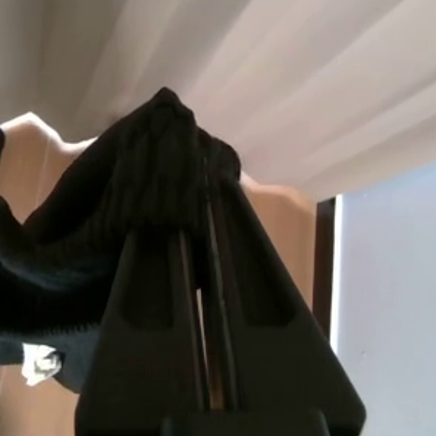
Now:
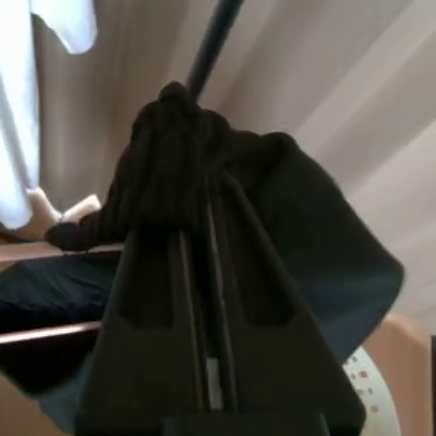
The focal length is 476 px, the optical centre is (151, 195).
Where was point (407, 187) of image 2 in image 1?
[263, 60]
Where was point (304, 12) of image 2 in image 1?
out of view
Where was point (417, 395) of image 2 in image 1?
[302, 258]
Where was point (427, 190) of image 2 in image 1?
[285, 62]
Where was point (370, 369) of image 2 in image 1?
hidden
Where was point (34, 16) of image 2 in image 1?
out of view
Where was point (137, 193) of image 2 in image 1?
on the gripper
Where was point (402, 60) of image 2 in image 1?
out of view
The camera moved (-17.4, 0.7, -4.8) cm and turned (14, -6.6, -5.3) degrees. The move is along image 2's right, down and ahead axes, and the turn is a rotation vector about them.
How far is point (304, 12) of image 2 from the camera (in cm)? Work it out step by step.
In image 1: out of view, so can't triangulate
Estimated depth: about 64.0 cm
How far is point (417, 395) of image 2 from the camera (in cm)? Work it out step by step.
In image 1: (302, 258)
Lens distortion: too large to triangulate
Estimated depth: about 132.6 cm
